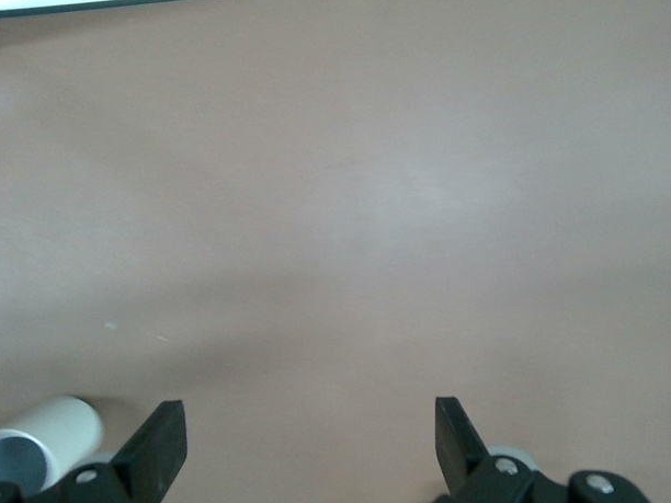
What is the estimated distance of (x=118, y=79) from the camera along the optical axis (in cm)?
50.3

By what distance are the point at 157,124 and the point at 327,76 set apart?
21.2 centimetres

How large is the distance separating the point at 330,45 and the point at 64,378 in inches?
20.34

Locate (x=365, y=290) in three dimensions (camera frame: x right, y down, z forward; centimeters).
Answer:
(3.7, 4.8, 52.3)

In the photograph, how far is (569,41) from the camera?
1.695 feet

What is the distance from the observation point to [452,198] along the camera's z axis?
52.1cm

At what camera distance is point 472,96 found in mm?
516

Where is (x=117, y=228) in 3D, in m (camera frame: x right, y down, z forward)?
(-0.262, -0.028, 0.510)

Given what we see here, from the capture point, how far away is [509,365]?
1.750ft

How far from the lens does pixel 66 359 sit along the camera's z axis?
512 mm

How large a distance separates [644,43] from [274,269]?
1.762ft

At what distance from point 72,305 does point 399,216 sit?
0.409 meters

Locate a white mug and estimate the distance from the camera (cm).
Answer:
[46, 441], 41.3 cm

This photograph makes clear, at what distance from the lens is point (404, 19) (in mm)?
509

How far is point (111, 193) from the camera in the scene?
1.667 ft
